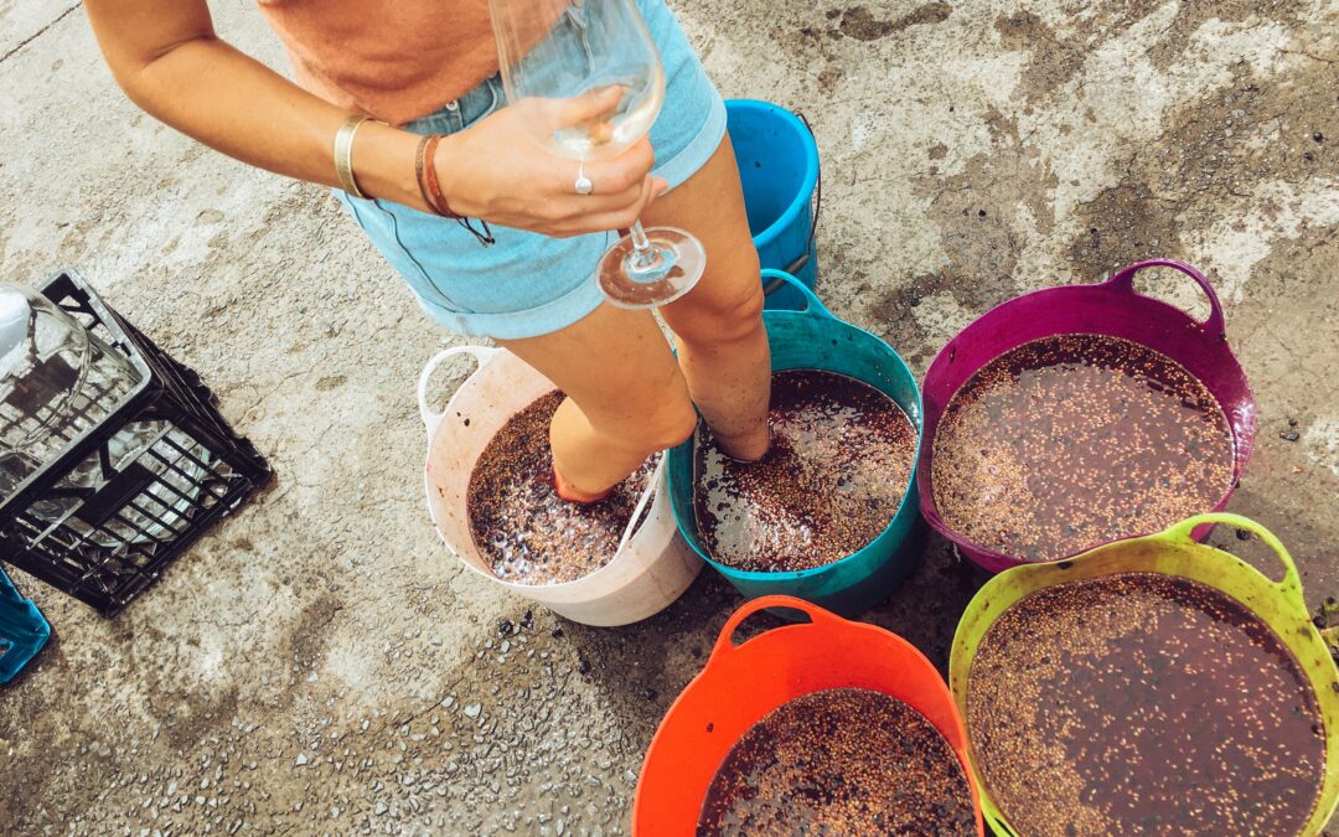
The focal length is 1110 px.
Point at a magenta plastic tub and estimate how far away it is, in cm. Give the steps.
Pixel: (1099, 320)
Edge pixels: (926, 408), (1224, 329)
Apparent size = √((1224 − 926)² + (408 − 329)²) = 308 px
True size ≈ 38.2 cm
Distance = focal length × true size / apparent size = 1110 × 38.2 / 308 = 137.7 cm
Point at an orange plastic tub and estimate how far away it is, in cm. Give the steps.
Pixel: (771, 687)
Edge pixels: (642, 765), (914, 647)
Apparent size = √((914 − 642)² + (765 − 647)²) = 296 px
True size ≈ 34.0 cm
Distance = focal length × true size / apparent size = 1110 × 34.0 / 296 = 127.5 cm
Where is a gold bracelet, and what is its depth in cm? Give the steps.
Pixel: (347, 154)
Edge pixels: (347, 191), (350, 117)
Apparent size = √((350 − 347)² + (191 − 117)²) = 74 px
True size ≈ 6.0 cm
Distance = focal length × true size / apparent size = 1110 × 6.0 / 74 = 90.0 cm
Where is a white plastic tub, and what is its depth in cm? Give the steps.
Pixel: (450, 482)
Edge pixels: (420, 381), (658, 611)
Apparent size = √((658 − 420)² + (611 − 381)²) = 331 px
True size ≈ 45.2 cm
Distance = focal length × true size / apparent size = 1110 × 45.2 / 331 = 151.6 cm
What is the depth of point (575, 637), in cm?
158.3
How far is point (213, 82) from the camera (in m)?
0.895
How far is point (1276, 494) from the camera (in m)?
1.412
